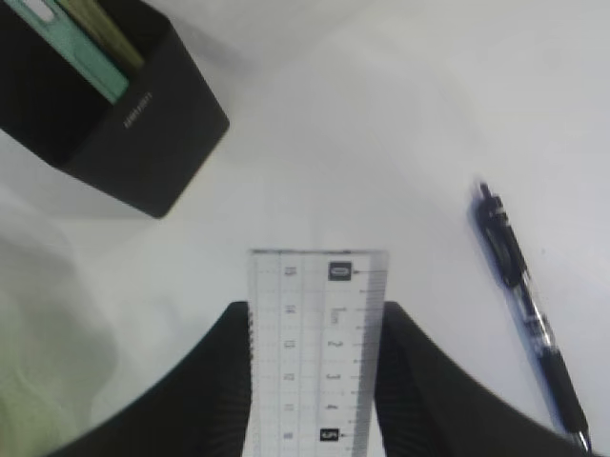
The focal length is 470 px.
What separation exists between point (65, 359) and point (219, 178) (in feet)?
0.45

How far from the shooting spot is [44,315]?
0.907 feet

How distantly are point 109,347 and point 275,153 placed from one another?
0.485 feet

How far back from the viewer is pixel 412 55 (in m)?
0.29

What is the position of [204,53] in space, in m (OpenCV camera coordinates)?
(-0.065, -0.101, 0.301)

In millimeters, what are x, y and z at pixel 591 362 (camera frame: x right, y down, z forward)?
(151, 79, 250)

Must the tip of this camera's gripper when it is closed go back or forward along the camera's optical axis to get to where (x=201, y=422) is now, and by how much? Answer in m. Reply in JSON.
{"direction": "back", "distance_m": 0.051}

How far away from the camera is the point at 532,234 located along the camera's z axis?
10.46 inches

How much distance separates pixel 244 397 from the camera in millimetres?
106

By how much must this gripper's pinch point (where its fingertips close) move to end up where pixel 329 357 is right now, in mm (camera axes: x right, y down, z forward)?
(4, 8, 8)

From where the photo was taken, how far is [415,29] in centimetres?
29.3

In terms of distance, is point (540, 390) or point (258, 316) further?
point (540, 390)

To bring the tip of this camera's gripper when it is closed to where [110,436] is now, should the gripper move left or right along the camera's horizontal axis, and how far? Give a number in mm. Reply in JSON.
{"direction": "left", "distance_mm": 29}

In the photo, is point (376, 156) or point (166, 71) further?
point (376, 156)

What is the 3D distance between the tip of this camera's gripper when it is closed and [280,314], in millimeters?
11

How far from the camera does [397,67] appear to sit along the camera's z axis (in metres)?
0.29

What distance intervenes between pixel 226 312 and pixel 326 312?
28 millimetres

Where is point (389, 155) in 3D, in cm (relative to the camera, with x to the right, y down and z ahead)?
(5.0, -3.4, 28.0)

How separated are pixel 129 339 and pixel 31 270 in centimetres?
7.4

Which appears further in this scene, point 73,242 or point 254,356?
point 73,242

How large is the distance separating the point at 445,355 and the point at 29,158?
29.2 centimetres

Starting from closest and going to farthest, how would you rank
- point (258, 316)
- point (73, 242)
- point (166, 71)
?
1. point (258, 316)
2. point (166, 71)
3. point (73, 242)

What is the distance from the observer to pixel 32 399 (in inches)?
10.42

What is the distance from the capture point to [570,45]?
0.28 m

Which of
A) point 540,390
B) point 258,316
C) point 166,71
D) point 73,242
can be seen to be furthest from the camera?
point 73,242

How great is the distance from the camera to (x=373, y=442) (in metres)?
0.25

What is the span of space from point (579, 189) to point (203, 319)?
0.23 meters
